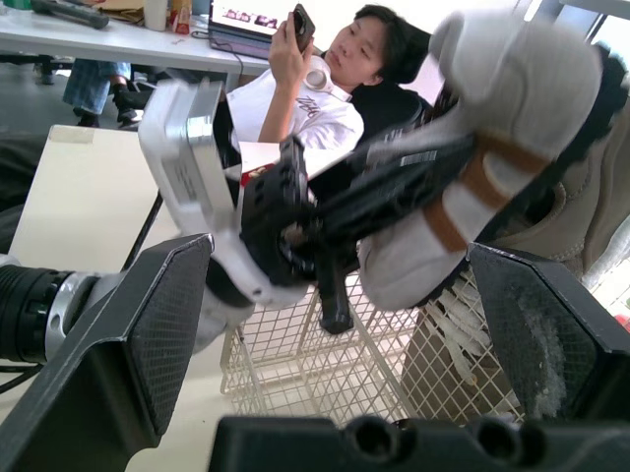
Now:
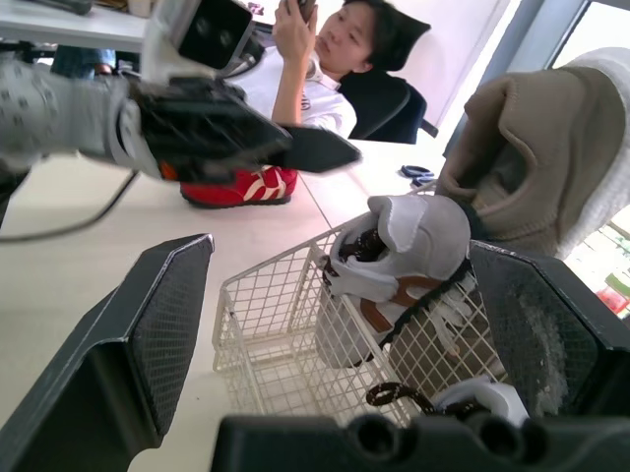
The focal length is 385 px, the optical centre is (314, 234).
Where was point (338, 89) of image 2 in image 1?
[349, 101]
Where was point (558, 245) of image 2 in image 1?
[583, 275]
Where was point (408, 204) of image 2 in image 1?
moved
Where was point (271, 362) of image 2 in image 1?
[280, 384]
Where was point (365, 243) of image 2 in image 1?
moved
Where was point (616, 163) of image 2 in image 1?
out of view
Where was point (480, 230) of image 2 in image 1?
hidden
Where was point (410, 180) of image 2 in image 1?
hidden
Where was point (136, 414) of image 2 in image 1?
on the gripper
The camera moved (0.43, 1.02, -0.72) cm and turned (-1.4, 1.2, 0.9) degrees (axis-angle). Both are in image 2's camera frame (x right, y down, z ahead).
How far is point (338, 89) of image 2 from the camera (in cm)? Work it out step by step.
Same point in image 1: (349, 101)
Lens distortion: small
With the camera's turn undone = (349, 101) rotated by (1.4, -1.2, -0.9) degrees = (339, 90)
Parallax in x = 339 − 338 = 1 px, too small to triangulate
Depth ≈ 103.3 cm
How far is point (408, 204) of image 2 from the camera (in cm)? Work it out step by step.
Same point in image 1: it moved, so can't triangulate
Depth ≈ 22.6 cm
